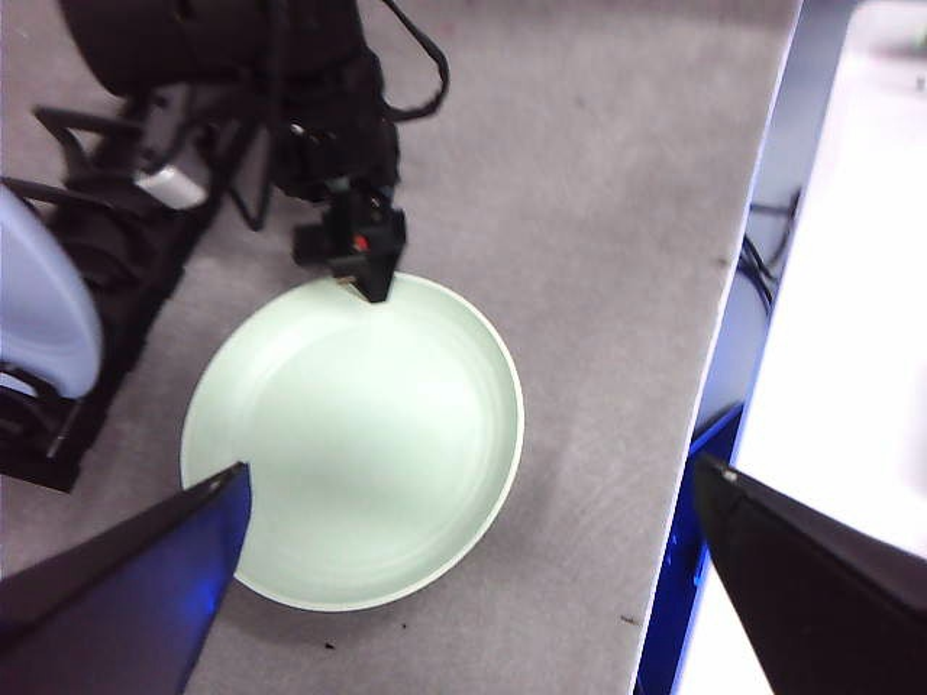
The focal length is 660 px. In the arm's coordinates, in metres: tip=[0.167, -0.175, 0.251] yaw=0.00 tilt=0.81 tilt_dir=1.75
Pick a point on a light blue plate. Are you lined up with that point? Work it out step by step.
Light blue plate: at (44, 290)
Going straight down, the gripper lands at: (561, 589)
Offset right in the image ≈ -0.253 m
Offset up in the image ≈ 0.143 m
Image right, in the arm's axes = (cos(yaw), sin(yaw)) = (cos(0.00), sin(0.00)) = (1.000, 0.000)
Image up, in the arm's axes = (-sin(yaw), cos(yaw)) = (0.000, 1.000)
Move = offset right · image right + offset up · image up = -0.253 · (1.000, 0.000) + 0.143 · (0.000, 1.000) = (-0.253, 0.143) m
Target = tip + move = (0.167, -0.175) + (-0.253, 0.143) = (-0.086, -0.032) m
Length of the move = √((-0.253)² + 0.143²) = 0.291 m
Lined up (within 0.02 m)? 0.291 ≥ 0.02, so no
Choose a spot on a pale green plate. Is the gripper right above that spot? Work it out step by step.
Pale green plate: at (355, 436)
Going straight down, the gripper lands at: (561, 589)
Offset right in the image ≈ -0.118 m
Offset up in the image ≈ 0.088 m
Image right, in the arm's axes = (cos(yaw), sin(yaw)) = (cos(0.00), sin(0.00)) = (1.000, 0.000)
Image up, in the arm's axes = (-sin(yaw), cos(yaw)) = (0.000, 1.000)
Move = offset right · image right + offset up · image up = -0.118 · (1.000, 0.000) + 0.088 · (0.000, 1.000) = (-0.118, 0.088) m
Target = tip + move = (0.167, -0.175) + (-0.118, 0.088) = (0.049, -0.087) m
Length of the move = √((-0.118)² + 0.088²) = 0.147 m
Lined up (within 0.02 m)? 0.147 ≥ 0.02, so no
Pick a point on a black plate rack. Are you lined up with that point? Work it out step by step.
Black plate rack: at (102, 233)
Going straight down, the gripper lands at: (561, 589)
Offset right in the image ≈ -0.292 m
Offset up in the image ≈ 0.228 m
Image right, in the arm's axes = (cos(yaw), sin(yaw)) = (cos(0.00), sin(0.00)) = (1.000, 0.000)
Image up, in the arm's axes = (-sin(yaw), cos(yaw)) = (0.000, 1.000)
Move = offset right · image right + offset up · image up = -0.292 · (1.000, 0.000) + 0.228 · (0.000, 1.000) = (-0.292, 0.228) m
Target = tip + move = (0.167, -0.175) + (-0.292, 0.228) = (-0.125, 0.053) m
Length of the move = √((-0.292)² + 0.228²) = 0.370 m
Lined up (within 0.02 m)? 0.370 ≥ 0.02, so no
